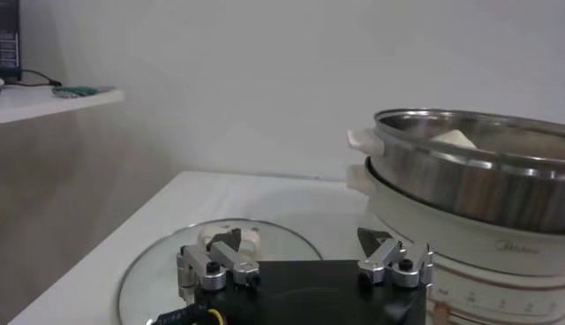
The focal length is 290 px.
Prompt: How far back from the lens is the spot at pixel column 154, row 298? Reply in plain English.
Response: It's 37.0 cm away.

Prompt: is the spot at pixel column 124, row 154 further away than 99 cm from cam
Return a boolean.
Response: False

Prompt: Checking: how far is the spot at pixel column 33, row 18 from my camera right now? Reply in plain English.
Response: The spot at pixel column 33, row 18 sits about 68.5 cm away.

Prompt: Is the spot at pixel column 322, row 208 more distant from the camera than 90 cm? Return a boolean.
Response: False

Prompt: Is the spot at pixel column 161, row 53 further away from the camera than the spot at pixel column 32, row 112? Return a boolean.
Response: True

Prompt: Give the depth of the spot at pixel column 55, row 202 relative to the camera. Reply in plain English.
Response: 85.3 cm, roughly.

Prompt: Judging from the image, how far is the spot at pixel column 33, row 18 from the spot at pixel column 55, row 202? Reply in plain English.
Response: 49.8 cm

